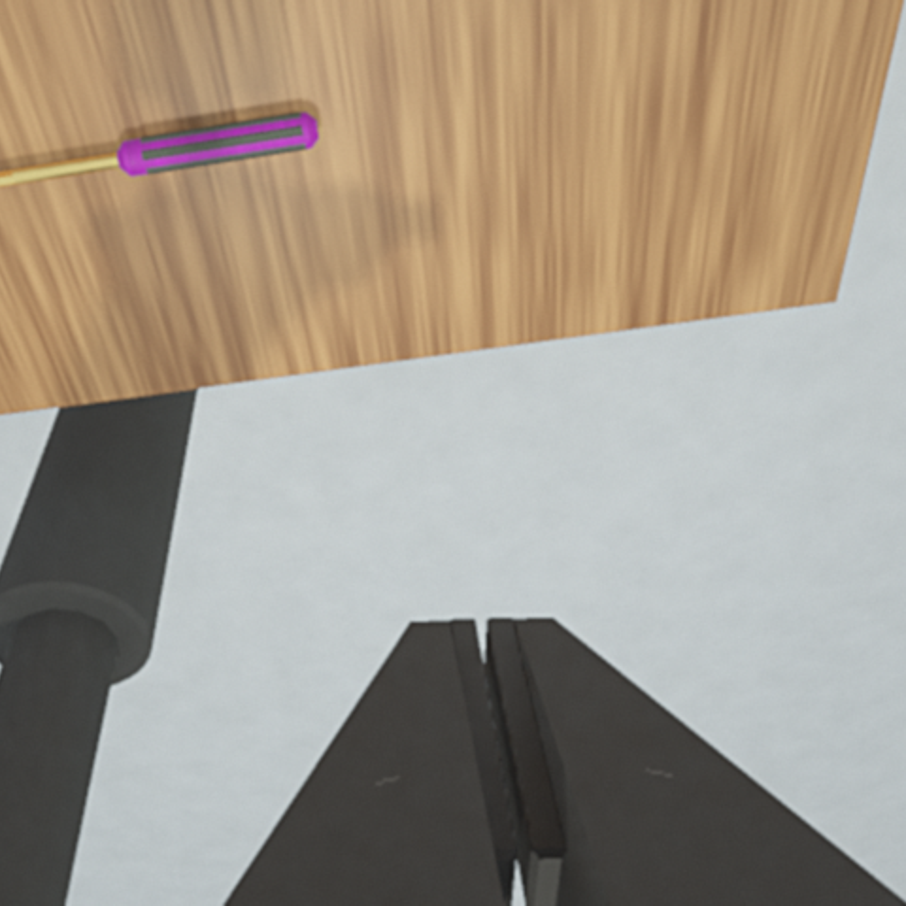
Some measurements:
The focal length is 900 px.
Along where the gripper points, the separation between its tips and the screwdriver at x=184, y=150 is 27 centimeters.
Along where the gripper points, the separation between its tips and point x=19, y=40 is 28 centimeters.
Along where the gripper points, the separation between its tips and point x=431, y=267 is 30 centimeters.
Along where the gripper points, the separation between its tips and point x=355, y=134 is 29 centimeters.
